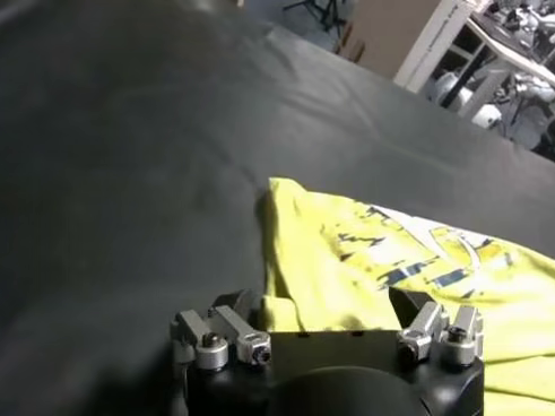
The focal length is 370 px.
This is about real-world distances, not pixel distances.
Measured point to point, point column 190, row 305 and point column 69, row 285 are 2.4 inches apart.
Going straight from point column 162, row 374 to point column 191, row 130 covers 7.8 inches.
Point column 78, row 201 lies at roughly 9.2 inches from the camera.
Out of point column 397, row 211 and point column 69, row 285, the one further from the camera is point column 397, row 211.
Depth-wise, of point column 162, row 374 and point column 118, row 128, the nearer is point column 162, row 374.
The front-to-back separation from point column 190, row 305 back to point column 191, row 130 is 4.0 inches.
